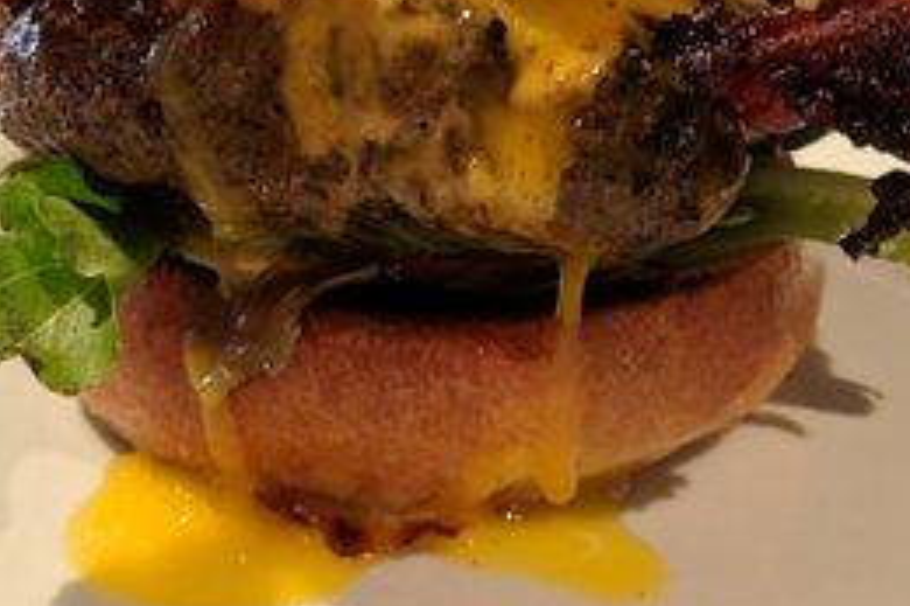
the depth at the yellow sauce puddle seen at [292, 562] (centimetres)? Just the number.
35
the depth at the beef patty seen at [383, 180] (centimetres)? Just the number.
34
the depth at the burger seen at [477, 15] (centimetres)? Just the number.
34
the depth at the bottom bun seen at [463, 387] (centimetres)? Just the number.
35
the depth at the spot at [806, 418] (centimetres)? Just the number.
39
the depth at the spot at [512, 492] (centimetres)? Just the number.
36
